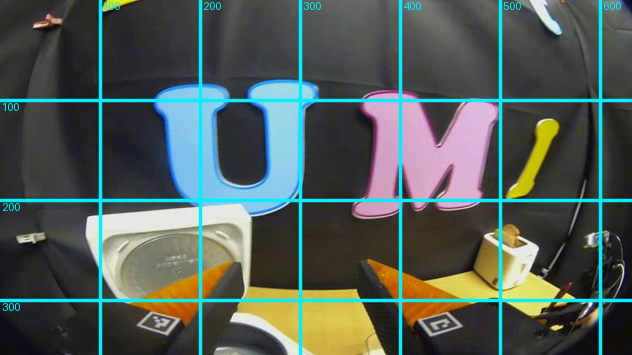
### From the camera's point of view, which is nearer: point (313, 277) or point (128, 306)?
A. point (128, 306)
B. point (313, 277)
A.

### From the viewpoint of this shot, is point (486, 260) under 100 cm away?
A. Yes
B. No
A.

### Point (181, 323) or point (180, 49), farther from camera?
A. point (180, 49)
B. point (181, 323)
A.

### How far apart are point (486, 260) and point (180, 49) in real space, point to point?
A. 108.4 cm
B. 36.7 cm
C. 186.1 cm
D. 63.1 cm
A.

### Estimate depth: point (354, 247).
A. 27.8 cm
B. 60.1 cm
B.

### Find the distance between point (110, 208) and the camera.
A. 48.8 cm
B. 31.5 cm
A.

